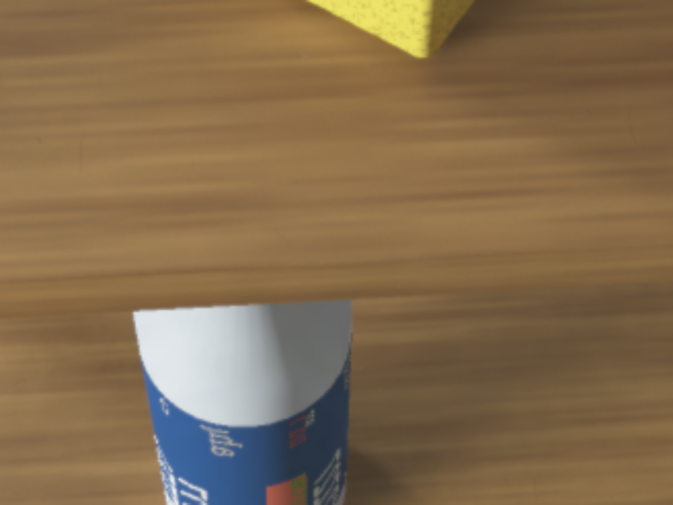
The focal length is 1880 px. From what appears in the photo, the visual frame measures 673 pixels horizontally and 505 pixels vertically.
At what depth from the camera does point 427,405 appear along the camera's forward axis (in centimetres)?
60.4

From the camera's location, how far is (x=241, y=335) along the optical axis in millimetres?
461

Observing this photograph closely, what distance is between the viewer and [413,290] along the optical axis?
0.41m

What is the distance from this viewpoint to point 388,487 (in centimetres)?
59.0

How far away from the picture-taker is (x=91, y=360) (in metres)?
0.61

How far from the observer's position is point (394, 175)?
404 mm

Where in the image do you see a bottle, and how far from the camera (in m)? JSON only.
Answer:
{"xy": [251, 423], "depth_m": 0.486}

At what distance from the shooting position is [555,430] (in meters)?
0.60
